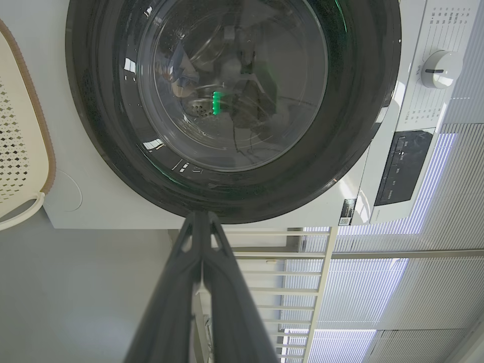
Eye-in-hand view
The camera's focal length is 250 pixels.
To fit around the control dial at (x=442, y=66), the fingers should spread 0.049 m.
Looking through the camera, the control dial at (x=442, y=66) is about 0.308 m away.
Relative to the camera, the washing machine at (x=306, y=121) sits at a depth of 0.369 m.
